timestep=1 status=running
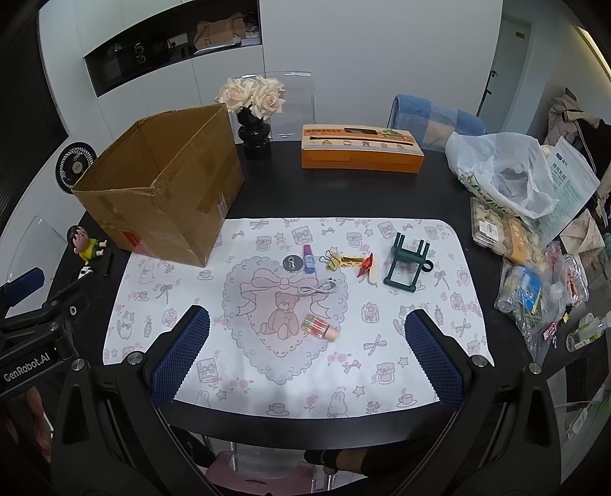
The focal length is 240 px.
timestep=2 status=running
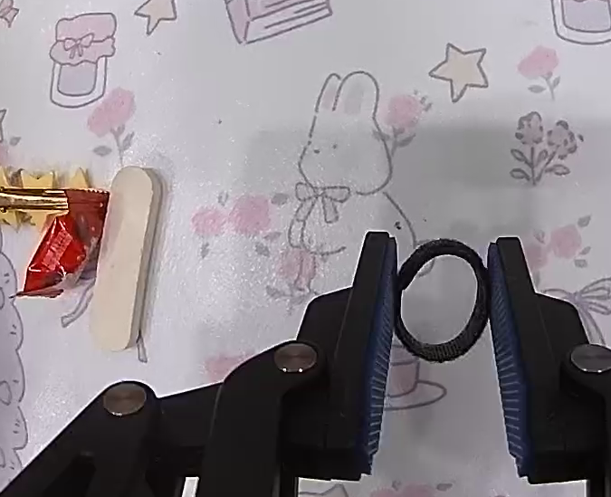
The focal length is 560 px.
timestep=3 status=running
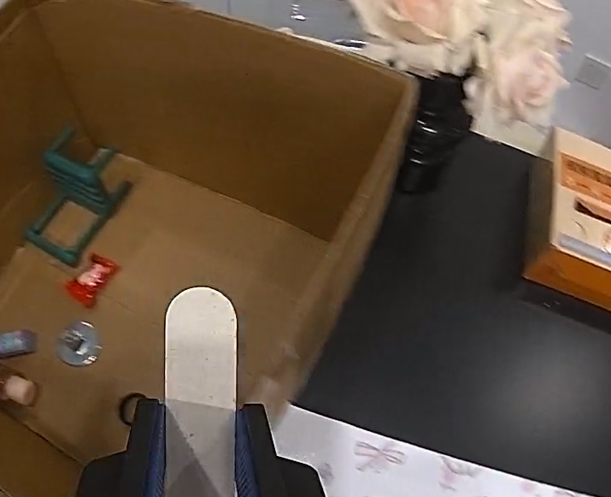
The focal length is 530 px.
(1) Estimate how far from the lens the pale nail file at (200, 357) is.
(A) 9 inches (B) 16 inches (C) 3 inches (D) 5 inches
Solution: (D) 5 inches
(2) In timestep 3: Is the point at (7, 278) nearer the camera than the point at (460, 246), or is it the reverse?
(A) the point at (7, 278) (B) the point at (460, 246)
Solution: (A) the point at (7, 278)
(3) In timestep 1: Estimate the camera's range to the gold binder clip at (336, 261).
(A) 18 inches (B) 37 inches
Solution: (A) 18 inches
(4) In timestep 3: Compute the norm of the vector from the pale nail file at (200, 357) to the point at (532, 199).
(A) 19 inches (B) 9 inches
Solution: (A) 19 inches
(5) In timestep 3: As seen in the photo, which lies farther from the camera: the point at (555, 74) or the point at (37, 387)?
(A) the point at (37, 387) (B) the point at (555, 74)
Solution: (A) the point at (37, 387)
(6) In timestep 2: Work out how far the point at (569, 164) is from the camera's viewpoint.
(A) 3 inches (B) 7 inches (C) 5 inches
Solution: (B) 7 inches
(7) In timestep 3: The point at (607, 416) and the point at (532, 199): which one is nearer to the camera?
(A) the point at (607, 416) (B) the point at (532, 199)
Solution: (A) the point at (607, 416)
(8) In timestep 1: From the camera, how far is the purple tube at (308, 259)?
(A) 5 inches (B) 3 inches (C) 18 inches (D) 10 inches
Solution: (C) 18 inches
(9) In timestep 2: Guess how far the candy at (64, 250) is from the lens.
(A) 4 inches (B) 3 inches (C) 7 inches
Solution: (C) 7 inches
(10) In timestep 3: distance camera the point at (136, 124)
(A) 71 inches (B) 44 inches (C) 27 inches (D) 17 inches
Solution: (D) 17 inches
